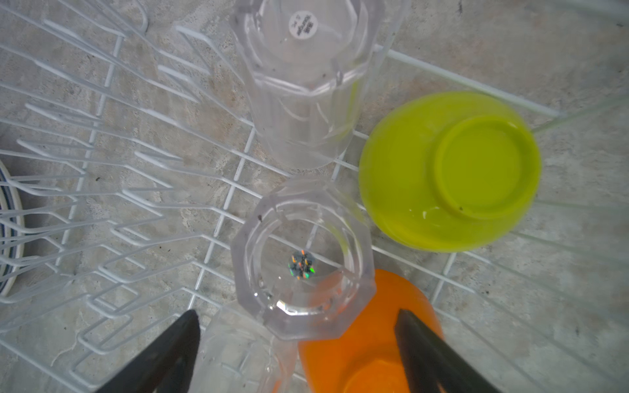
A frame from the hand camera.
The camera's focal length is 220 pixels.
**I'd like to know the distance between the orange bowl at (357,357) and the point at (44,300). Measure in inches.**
Estimated: 13.7 inches.

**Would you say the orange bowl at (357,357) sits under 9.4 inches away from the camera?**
yes

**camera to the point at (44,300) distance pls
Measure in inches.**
The depth is 10.0 inches.

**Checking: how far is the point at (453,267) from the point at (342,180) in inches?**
I'd say 4.9 inches.

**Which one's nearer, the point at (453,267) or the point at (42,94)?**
I'd say the point at (453,267).

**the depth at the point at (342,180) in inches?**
Its depth is about 8.2 inches.

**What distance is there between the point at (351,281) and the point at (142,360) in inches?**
That's roughly 3.1 inches.

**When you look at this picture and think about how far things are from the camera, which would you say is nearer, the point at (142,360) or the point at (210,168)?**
The point at (142,360).

